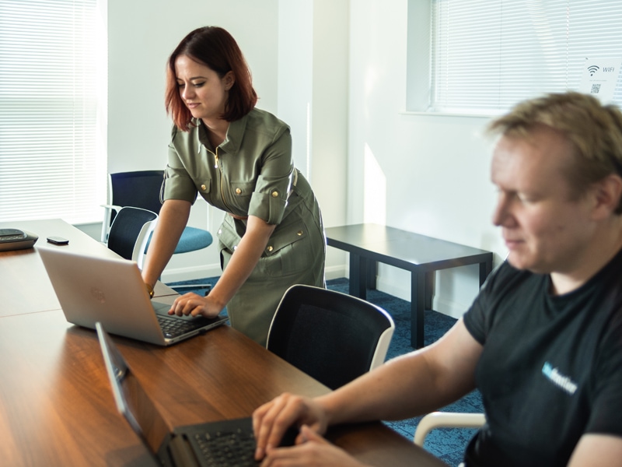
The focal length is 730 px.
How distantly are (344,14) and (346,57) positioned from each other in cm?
30

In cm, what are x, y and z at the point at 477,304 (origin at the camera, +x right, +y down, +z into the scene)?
(33, 14, 143)

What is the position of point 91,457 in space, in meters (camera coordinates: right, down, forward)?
(-0.39, 0.40, 1.29)

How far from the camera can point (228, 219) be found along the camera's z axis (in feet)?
8.59

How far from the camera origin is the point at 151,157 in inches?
202

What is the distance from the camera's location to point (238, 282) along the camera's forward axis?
2.11 m

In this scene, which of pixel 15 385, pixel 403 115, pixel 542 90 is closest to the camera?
pixel 15 385

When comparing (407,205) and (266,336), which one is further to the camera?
(407,205)

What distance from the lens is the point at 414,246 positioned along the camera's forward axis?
176 inches

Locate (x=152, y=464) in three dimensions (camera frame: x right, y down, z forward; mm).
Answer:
(-278, 406, 1279)

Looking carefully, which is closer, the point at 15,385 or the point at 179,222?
the point at 15,385

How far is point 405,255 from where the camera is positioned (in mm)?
4225

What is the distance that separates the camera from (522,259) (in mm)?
1144

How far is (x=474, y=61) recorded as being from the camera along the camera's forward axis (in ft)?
14.7

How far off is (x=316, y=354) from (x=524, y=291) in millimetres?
711

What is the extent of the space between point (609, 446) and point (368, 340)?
79cm

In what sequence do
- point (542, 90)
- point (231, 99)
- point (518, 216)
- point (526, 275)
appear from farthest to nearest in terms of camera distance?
point (542, 90) > point (231, 99) > point (526, 275) > point (518, 216)

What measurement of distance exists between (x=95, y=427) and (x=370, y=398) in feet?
1.75

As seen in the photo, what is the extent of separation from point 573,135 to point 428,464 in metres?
0.60

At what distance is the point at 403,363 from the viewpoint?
146 cm

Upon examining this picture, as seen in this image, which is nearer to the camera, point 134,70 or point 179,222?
point 179,222

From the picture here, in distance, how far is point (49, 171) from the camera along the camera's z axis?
16.4 ft

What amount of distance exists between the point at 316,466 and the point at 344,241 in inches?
139
